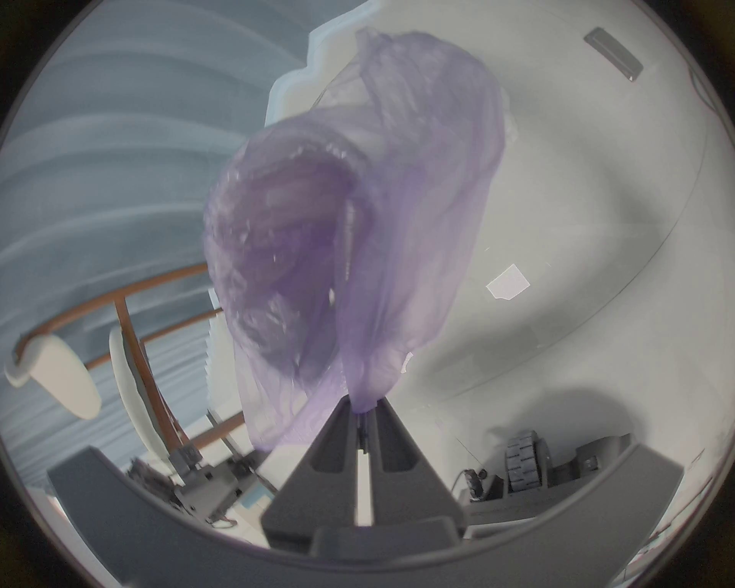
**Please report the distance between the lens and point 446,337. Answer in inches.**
13.4 inches

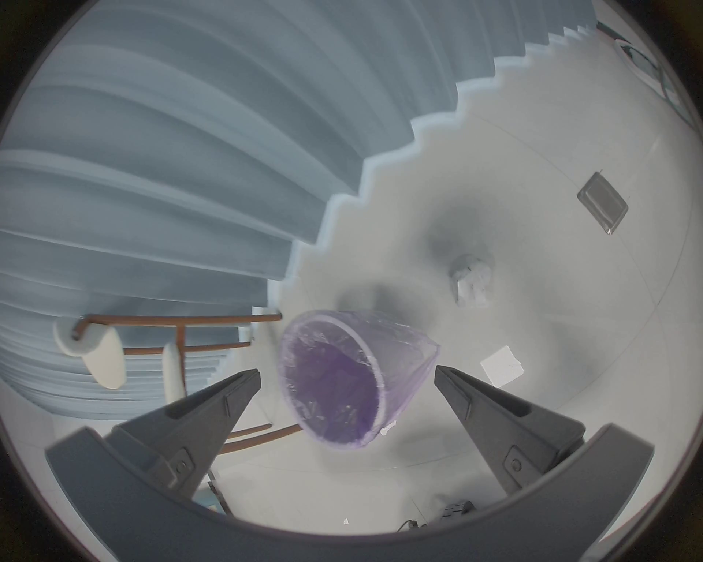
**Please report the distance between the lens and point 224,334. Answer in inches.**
33.5 inches

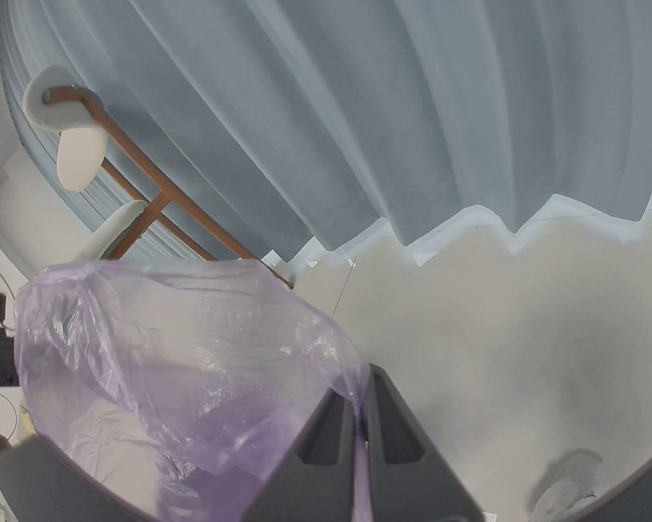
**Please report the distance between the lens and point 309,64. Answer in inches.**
9.6 inches

